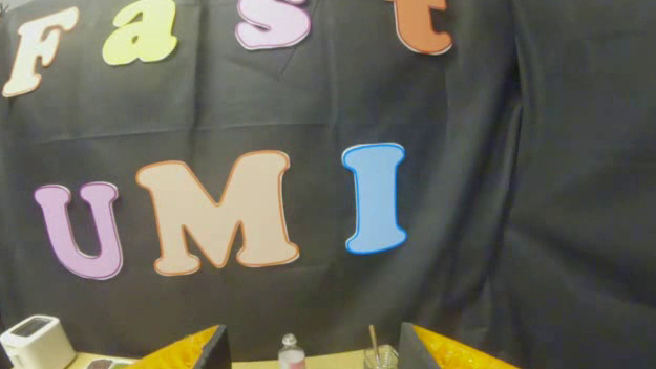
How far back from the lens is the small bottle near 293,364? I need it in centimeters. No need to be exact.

It's roughly 65 centimeters from the lens.

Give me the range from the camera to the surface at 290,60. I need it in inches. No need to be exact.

Roughly 29 inches.

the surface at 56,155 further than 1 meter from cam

no

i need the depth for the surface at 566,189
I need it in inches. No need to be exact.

About 27 inches.

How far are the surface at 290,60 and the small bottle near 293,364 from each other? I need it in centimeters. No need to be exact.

It comes to 80 centimeters.

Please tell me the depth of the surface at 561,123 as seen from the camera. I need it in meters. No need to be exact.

Maybe 0.70 meters.

